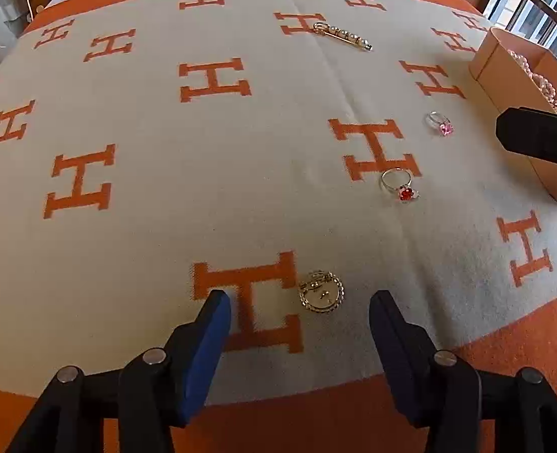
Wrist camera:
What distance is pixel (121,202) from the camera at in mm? 146 mm
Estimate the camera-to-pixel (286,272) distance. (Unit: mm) 137 mm
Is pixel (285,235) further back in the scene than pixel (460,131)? no
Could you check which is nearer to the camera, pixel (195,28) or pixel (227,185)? pixel (227,185)
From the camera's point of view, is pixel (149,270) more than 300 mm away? no
